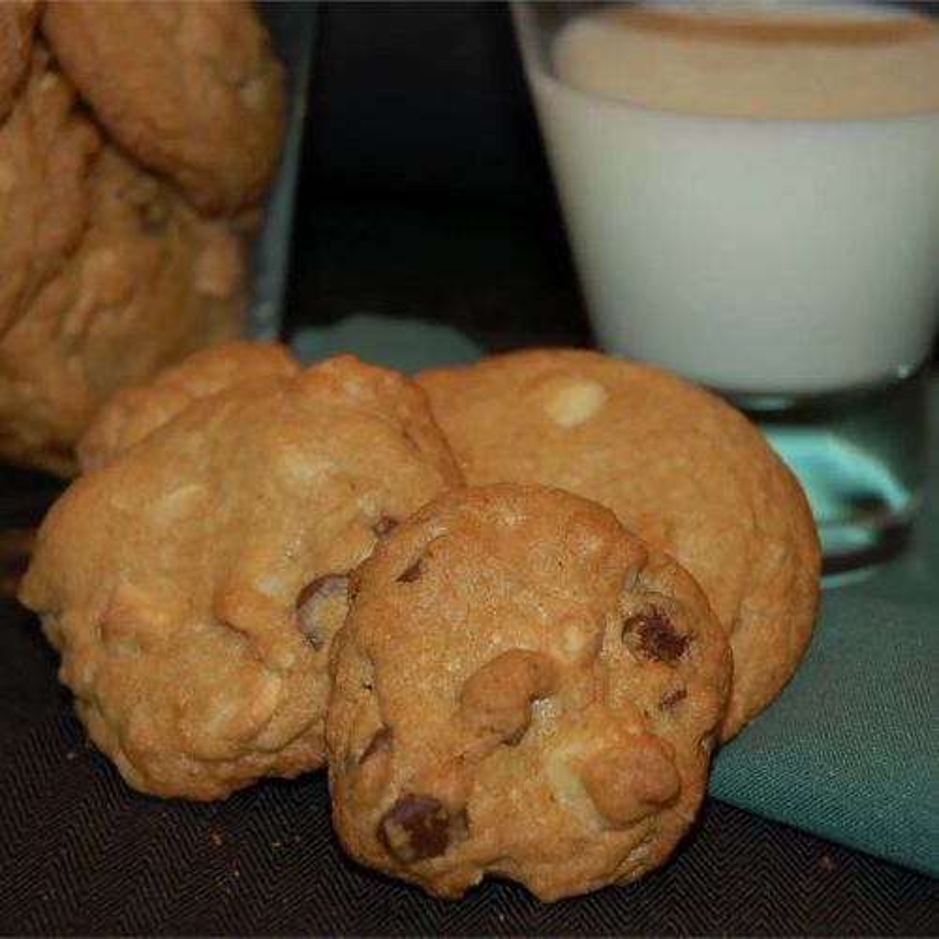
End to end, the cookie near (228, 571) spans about 7cm.
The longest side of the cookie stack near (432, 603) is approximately 12cm.
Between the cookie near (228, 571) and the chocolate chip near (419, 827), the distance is 6cm.
